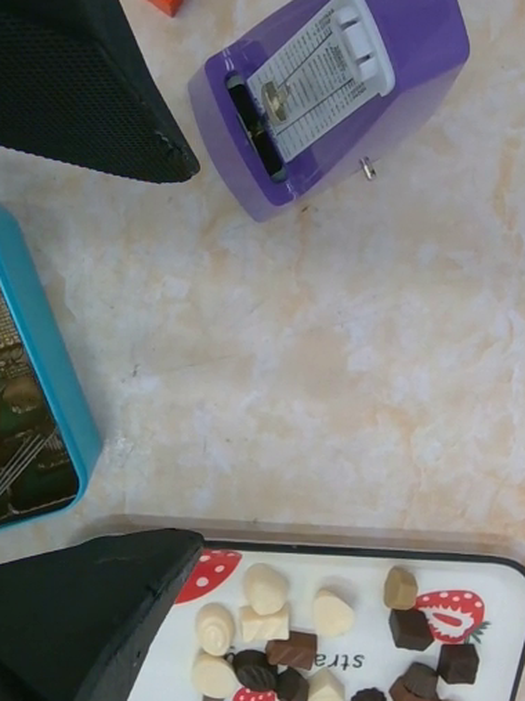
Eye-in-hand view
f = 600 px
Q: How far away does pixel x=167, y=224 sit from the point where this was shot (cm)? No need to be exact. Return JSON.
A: {"answer_cm": 37}
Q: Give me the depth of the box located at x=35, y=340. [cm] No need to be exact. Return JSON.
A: {"answer_cm": 33}
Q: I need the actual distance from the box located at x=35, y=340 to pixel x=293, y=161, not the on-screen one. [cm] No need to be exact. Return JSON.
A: {"answer_cm": 17}
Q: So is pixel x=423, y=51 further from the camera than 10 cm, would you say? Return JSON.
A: {"answer": true}
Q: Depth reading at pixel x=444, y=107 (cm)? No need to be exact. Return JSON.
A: {"answer_cm": 37}
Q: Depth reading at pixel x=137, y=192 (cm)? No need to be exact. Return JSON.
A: {"answer_cm": 36}
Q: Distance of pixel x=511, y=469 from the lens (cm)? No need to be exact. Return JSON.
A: {"answer_cm": 43}
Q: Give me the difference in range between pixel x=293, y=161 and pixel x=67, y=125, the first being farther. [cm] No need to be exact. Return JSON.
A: {"answer_cm": 17}
